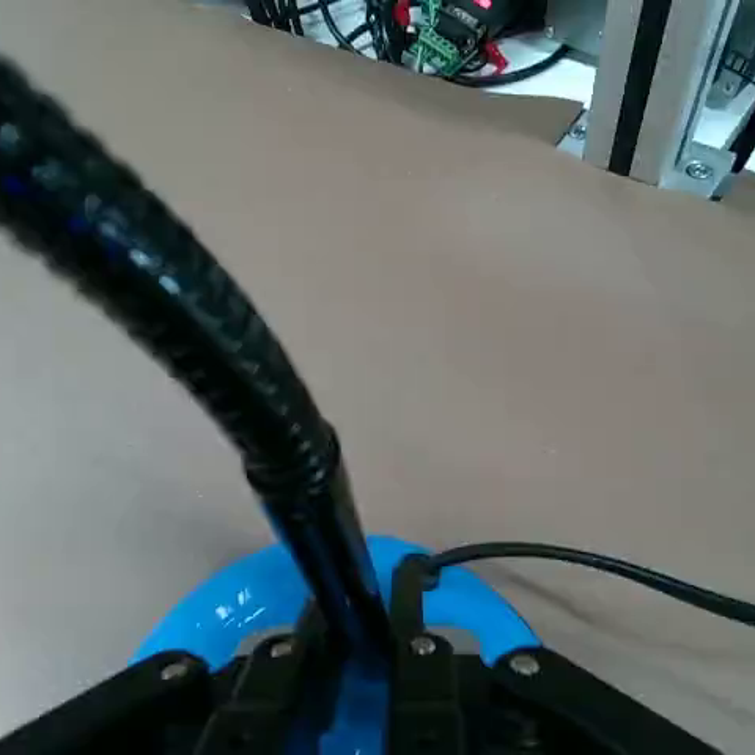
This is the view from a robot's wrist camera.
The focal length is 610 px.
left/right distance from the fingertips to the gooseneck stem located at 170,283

left 1.1 centimeters

